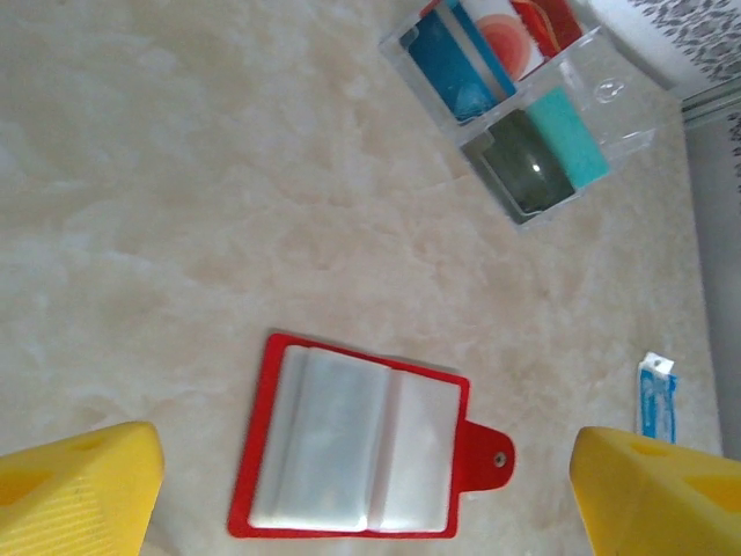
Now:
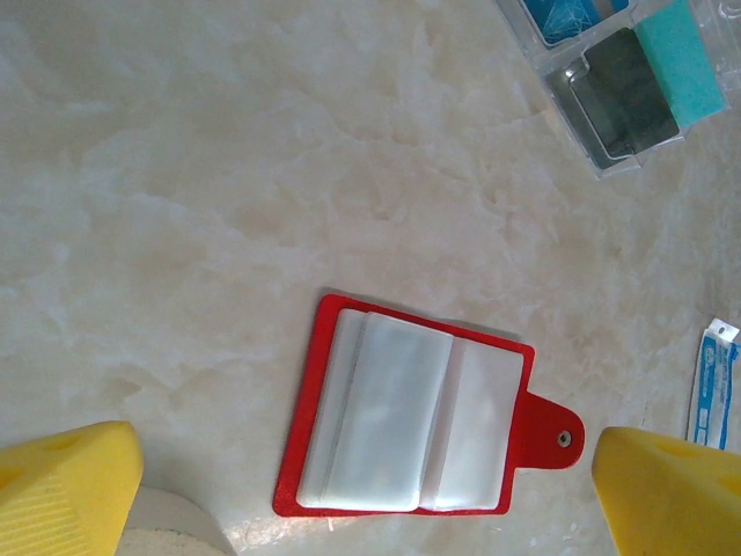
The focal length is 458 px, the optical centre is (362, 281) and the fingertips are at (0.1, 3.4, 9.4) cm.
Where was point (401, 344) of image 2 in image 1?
[341, 376]
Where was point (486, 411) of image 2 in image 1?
[428, 438]
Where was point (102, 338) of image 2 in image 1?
[74, 373]
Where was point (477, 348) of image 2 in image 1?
[414, 379]
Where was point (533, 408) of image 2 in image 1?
[472, 434]
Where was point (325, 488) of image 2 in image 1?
[276, 508]
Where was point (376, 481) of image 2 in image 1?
[324, 502]
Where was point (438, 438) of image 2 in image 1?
[381, 462]
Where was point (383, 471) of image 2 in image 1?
[330, 492]
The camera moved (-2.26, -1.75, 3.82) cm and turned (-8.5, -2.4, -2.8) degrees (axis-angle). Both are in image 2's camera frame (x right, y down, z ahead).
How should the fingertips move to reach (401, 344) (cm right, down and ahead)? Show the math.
Same point in image 1: (341, 376)
Lens distortion: small
Corrected for the turn = (341, 376) rotated by (8.5, 2.4, 2.8) degrees = (358, 306)
Parallax in x = 358 − 401 = -43 px
Pixels from centre = 358 − 362 = -4 px
Depth = (focal length × move right − pixels from centre × move ahead) / parallax = (458 × (-2.26) − (-4) × 3.82) / (-43) = (-1035.08 − (-15.28)) / (-43) = -1019.8 / (-43) = 23.7 cm
Right of the camera = (x − centre x) × depth / focal length = (401 − 362) × 23.7 / 458 = 2.0 cm
Down from the camera = (y − centre y) × depth / focal length = (344 − 281) × 23.7 / 458 = 3.3 cm
From the fingertips = (right, down, depth) − fingertips = (2.0, 3.3, 23.7) − (0.1, 3.4, 9.4) = (1.9, -0.1, 14.3) cm
Between the fingers? no
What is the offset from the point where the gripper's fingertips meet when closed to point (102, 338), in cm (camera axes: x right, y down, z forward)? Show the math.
Same point in image 1: (74, 373)
Lens distortion: small
Corrected for the turn = (74, 373) rotated by (8.5, 2.4, 2.8) degrees = (102, 289)
Parallax in y = 289 − 338 = -49 px
Pixels from centre = 289 − 281 = 8 px
Depth = (focal length × move down − pixels from centre × move ahead) / parallax = (458 × (-1.75) − 8 × 3.82) / (-49) = (-801.5 − 30.56) / (-49) = -832.06 / (-49) = 17.0 cm
Right of the camera ≈ -9.8 cm
Down from the camera ≈ 2.1 cm
From the fingertips = (right, down, depth) − fingertips = (-9.8, 2.1, 17.0) − (0.1, 3.4, 9.4) = (-9.9, -1.3, 7.6) cm
Between the fingers? no
